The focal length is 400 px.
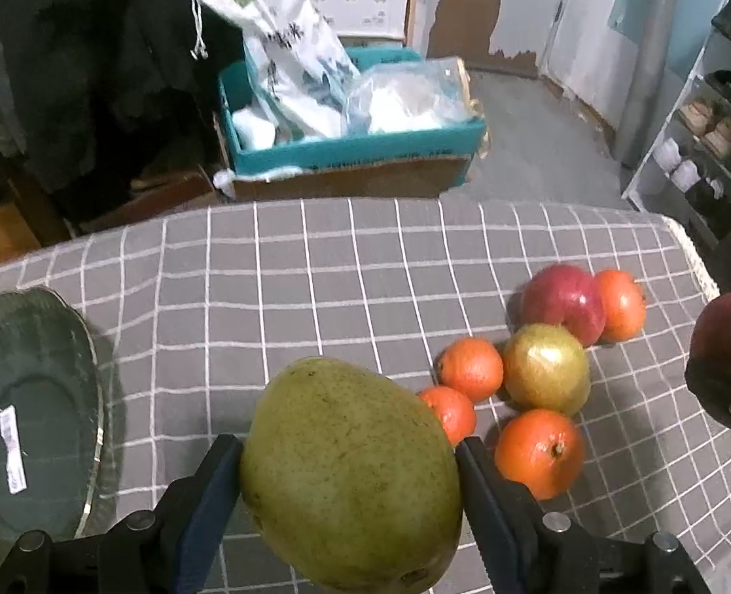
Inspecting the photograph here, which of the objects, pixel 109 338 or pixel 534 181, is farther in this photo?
pixel 534 181

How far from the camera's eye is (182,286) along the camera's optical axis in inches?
11.19

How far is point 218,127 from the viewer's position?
0.518 meters

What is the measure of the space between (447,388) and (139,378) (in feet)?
0.687

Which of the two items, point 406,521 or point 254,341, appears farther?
point 254,341

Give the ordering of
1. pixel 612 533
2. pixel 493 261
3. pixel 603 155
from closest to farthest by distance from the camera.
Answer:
pixel 612 533
pixel 493 261
pixel 603 155

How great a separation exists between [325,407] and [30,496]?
288mm

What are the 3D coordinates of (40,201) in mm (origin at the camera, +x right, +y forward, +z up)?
(-674, 621, 223)

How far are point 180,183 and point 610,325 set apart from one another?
73.7 centimetres

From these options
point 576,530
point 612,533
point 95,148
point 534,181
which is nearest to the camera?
point 576,530

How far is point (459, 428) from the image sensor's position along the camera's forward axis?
23.6cm

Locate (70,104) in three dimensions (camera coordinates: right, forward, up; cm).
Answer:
(-38.2, 38.0, 27.0)

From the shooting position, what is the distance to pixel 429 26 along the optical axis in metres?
1.359

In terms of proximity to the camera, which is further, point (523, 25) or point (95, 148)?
point (523, 25)

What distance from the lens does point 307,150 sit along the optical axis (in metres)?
0.461

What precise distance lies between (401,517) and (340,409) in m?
0.030

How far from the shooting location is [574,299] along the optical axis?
0.901 feet

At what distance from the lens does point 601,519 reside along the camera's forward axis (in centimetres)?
23.0

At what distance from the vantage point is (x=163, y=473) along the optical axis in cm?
20.3

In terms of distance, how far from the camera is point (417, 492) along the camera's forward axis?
0.083 meters

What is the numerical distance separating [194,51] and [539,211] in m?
0.440

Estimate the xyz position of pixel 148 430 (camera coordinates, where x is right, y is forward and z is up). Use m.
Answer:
(-0.138, 0.219, -0.083)

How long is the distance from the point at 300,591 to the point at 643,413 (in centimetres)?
32.0
